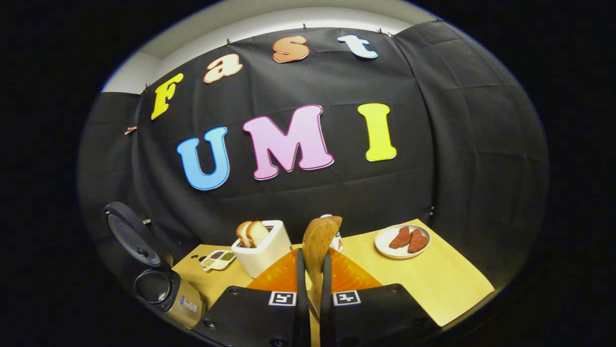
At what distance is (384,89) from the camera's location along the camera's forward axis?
2.134ft

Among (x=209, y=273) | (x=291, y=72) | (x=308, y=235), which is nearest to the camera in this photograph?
(x=308, y=235)

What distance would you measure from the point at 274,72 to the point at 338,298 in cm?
88.6

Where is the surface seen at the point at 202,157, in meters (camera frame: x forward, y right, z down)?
(0.667, -0.522, -0.095)

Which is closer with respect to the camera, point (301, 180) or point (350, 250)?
point (350, 250)

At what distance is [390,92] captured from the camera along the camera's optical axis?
2.139 ft

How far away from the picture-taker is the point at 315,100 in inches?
25.92

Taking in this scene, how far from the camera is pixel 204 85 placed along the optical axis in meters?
0.627

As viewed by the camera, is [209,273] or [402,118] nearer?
[209,273]

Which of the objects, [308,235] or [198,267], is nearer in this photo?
[308,235]

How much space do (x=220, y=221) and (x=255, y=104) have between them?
0.671 m

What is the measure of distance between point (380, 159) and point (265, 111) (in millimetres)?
584

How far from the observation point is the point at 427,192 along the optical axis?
27.94 inches

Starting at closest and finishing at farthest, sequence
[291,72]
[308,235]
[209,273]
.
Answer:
[308,235], [209,273], [291,72]

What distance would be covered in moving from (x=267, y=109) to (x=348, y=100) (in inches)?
14.67

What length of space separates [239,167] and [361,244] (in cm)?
63.9

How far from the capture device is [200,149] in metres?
0.662

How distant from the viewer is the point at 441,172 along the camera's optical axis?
0.646 metres

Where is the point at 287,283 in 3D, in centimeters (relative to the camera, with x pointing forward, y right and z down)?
(7.8, -1.4, 7.8)

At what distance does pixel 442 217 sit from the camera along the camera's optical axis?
2.098ft

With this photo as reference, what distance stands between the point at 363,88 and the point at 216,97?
2.417 ft

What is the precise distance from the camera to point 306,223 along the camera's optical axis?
2.358 ft

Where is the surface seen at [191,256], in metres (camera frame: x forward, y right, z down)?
(0.556, -0.611, 0.476)
